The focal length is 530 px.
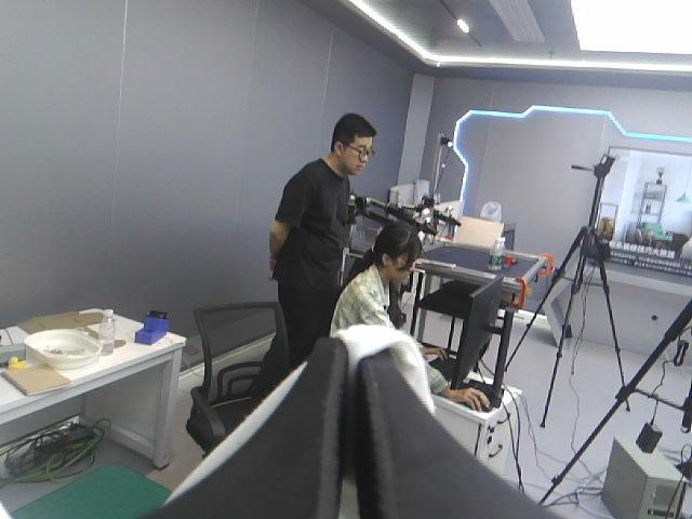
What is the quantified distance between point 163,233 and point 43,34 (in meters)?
1.153

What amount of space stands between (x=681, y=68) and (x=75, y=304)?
14.436ft

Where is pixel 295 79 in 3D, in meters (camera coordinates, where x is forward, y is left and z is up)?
(3.745, 0.345, 1.086)

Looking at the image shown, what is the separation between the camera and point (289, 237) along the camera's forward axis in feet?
7.423

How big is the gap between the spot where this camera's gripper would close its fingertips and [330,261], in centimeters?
215.6

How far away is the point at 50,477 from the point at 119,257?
104.7 centimetres

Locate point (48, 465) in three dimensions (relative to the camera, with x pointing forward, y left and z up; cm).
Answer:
(241.5, 133.1, -103.6)

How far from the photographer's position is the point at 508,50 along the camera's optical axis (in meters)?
4.609

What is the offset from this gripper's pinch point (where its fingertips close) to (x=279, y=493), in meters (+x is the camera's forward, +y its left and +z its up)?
(-0.059, 0.009, 0.002)

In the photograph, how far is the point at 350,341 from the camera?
0.114 metres

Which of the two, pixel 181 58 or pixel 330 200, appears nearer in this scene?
pixel 330 200

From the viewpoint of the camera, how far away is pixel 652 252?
459.8cm

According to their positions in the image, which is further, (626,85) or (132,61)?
(626,85)

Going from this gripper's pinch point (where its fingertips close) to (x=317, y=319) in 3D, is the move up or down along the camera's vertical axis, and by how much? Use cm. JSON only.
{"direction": "down", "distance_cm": 33.3}

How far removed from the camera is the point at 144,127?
2759mm

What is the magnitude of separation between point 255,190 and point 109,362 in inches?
68.22

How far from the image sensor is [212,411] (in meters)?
1.999

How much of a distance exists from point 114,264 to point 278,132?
4.782 ft

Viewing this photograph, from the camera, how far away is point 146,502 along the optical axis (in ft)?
3.384

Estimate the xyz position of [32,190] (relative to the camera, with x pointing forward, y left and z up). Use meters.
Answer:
(2.339, 1.353, 0.190)

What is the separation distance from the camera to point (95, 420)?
2.805 metres

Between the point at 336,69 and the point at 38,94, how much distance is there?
2.358 m

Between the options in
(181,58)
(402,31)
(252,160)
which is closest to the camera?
(181,58)

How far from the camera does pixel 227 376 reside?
2.125 meters

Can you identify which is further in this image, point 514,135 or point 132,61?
point 514,135

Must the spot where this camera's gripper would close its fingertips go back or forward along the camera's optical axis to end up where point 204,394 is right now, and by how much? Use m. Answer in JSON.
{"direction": "forward", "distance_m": 1.981}

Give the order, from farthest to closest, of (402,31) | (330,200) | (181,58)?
(402,31)
(181,58)
(330,200)
